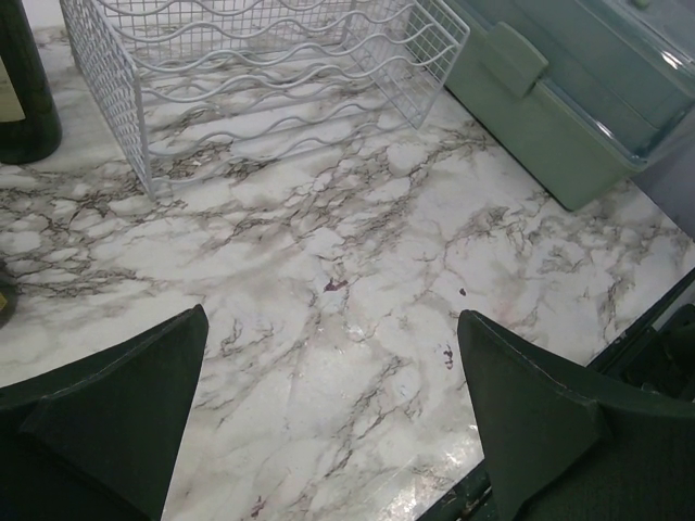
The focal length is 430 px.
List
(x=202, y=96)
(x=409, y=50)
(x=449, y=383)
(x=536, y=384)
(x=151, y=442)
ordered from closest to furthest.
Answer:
(x=536, y=384)
(x=151, y=442)
(x=449, y=383)
(x=202, y=96)
(x=409, y=50)

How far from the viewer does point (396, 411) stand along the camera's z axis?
0.380 metres

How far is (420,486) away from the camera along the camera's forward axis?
0.352m

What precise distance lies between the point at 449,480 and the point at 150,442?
0.319 m

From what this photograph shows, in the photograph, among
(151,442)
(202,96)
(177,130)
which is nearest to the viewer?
(151,442)

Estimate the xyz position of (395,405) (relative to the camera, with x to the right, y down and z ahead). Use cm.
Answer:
(4.0, 12.6, 38.2)

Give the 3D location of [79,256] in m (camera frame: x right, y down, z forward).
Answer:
(-0.235, -0.008, 0.365)

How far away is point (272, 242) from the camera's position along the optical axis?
1.416ft

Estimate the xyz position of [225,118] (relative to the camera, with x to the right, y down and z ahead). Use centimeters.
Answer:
(-14.9, -17.4, 50.1)

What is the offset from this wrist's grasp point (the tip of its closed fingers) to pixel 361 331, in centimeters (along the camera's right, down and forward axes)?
(1.6, 4.4, 26.1)

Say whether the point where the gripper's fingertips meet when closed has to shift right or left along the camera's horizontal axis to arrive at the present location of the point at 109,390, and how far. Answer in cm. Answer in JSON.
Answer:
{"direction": "left", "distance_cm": 4.5}

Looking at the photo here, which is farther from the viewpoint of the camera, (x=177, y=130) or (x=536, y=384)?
(x=177, y=130)

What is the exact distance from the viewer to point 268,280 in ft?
1.341

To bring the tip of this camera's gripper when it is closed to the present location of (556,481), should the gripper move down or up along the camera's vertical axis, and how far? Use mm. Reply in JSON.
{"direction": "down", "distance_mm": 22}

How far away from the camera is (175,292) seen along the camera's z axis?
0.374m

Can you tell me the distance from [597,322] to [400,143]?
0.336 meters

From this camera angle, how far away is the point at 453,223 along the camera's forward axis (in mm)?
525

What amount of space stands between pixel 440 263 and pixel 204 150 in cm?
29.1

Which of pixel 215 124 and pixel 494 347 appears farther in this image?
pixel 215 124

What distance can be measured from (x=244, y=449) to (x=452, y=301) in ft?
0.842

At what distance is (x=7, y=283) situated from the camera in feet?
1.103

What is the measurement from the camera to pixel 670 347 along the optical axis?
0.499 m

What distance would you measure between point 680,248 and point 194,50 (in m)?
0.760

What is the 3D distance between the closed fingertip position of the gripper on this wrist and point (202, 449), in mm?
232

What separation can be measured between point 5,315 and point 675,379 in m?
0.673

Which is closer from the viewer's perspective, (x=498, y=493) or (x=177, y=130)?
(x=498, y=493)

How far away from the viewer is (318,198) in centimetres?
48.1
